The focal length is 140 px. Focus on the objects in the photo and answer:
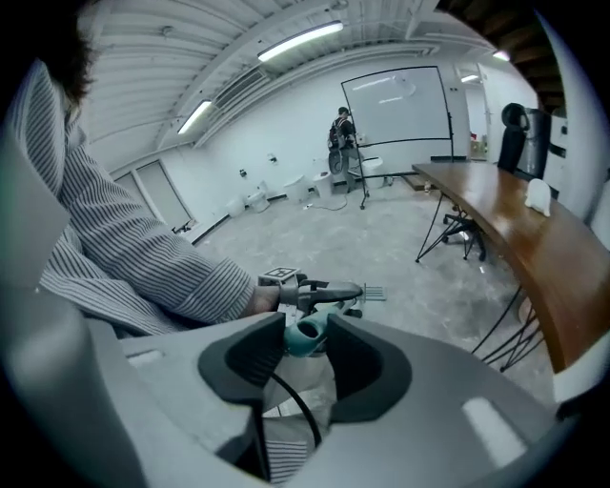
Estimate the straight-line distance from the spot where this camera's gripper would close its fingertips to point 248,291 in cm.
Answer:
13.4

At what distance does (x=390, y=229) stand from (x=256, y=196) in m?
3.168

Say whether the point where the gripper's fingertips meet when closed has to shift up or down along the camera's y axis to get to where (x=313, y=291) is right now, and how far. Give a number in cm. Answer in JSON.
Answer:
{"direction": "down", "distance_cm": 3.1}

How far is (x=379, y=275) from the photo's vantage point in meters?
1.053

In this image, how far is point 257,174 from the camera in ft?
12.415

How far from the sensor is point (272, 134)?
301.0cm

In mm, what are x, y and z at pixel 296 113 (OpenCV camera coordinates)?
(-213, -2908, 2582)

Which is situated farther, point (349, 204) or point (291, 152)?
point (291, 152)

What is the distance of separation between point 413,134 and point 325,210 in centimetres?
170.2

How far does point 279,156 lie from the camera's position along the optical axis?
3.311m

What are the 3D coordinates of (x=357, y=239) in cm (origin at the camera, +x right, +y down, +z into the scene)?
(55.2, -3.8, 148.8)

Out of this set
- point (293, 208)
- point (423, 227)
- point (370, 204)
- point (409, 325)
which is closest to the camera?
point (409, 325)

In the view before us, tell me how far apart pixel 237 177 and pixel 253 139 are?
1296 millimetres

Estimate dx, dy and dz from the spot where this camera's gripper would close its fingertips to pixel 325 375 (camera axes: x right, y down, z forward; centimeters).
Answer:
(11.7, 71.0, 54.8)

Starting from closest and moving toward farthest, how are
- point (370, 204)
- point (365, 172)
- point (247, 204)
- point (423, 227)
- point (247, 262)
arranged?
point (423, 227) → point (247, 262) → point (370, 204) → point (365, 172) → point (247, 204)

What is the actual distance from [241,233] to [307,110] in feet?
9.996

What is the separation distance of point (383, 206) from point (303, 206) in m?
1.531

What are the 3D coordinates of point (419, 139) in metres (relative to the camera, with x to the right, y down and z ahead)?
(1.388, -1.269, 1.253)

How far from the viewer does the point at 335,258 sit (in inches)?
54.07

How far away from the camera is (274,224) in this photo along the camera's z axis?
101.45 inches

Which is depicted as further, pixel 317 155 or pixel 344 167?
pixel 317 155

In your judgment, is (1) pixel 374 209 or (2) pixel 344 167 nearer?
(1) pixel 374 209

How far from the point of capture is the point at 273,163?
346.0 cm

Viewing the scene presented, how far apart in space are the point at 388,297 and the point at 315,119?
353.1 centimetres

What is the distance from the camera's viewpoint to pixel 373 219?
1.701 metres

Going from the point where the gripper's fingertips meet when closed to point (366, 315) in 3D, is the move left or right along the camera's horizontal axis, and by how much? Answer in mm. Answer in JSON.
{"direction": "right", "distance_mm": 403}

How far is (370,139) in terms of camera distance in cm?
156.1
